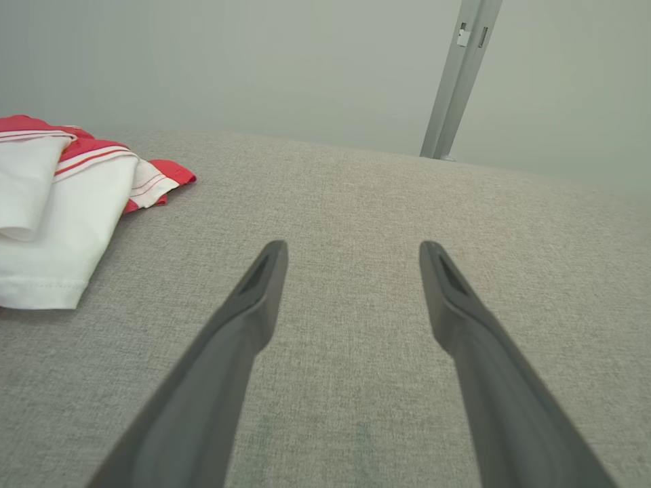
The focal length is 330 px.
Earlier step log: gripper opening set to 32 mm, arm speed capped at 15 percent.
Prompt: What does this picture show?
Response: An open two-finger gripper over a grey-beige fabric surface, with a white and red cloth off to the left.

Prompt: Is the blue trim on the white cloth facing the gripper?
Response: The trim is red, not blue.

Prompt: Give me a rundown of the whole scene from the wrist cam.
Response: Two grey gripper fingers reach in from the bottom over a flat surface covered in grey-beige woven fabric. A folded or crumpled white cloth with red trim lies at the left edge. Behind the surface is a pale, plain backdrop with a slanted metallic-looking post near the top right.

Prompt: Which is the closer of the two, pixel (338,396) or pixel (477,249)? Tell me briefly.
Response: Pixel (338,396) is closer.

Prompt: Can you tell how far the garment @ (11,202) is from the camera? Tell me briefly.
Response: Roughly 6.7 in from the viewpoint.

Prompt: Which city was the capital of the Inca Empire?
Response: Cusco

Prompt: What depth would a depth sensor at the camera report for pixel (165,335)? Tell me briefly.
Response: 7.2 in, roughly.

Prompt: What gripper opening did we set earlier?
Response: 32 mm

